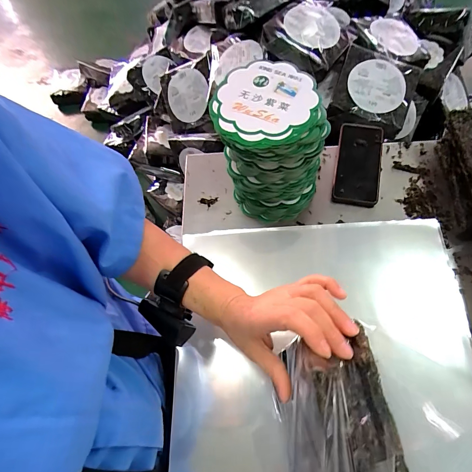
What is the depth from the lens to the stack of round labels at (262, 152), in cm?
46.7
